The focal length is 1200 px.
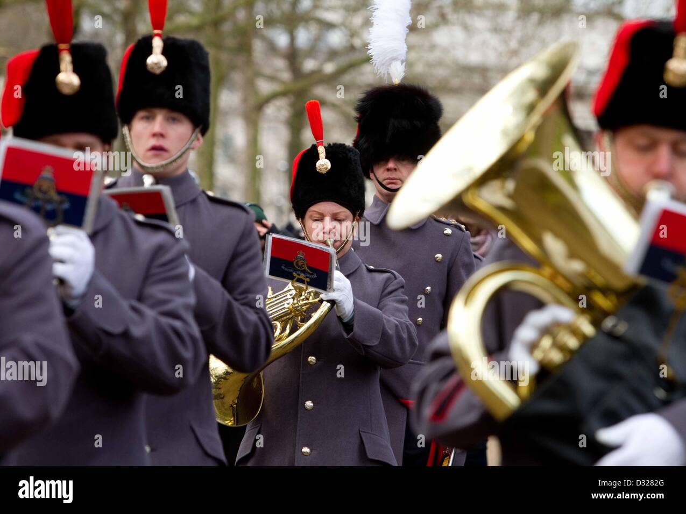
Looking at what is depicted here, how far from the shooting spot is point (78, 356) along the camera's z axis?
3.59 metres

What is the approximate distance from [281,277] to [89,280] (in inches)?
75.6

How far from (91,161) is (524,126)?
4.17 ft

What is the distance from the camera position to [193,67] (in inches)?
185

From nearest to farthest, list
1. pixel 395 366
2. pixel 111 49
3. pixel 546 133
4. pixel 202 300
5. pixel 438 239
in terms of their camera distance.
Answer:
pixel 546 133 → pixel 202 300 → pixel 395 366 → pixel 438 239 → pixel 111 49

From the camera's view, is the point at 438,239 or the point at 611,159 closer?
the point at 611,159

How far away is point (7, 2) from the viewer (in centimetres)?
1350

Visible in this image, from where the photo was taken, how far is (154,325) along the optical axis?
3.54 metres

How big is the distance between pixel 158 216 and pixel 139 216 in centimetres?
21

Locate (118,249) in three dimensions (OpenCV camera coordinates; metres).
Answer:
(-0.69, -0.02, 3.69)

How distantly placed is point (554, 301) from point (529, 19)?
15.6 meters

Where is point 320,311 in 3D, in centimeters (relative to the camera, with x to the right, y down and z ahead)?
(-10, 24, 537)

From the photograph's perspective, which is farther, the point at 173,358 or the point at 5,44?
the point at 5,44

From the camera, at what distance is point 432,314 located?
22.0 feet

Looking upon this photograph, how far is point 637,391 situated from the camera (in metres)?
3.09

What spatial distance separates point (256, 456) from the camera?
5.60 metres

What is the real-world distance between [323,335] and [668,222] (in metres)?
2.85

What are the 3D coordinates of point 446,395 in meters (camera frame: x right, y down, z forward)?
(0.28, 0.38, 3.25)

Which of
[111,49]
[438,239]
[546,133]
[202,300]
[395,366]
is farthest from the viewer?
[111,49]

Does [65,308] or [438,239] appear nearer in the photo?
[65,308]

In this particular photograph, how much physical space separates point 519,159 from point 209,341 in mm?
1532

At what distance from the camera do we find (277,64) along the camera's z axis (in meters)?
21.4

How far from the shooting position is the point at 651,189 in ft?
10.5
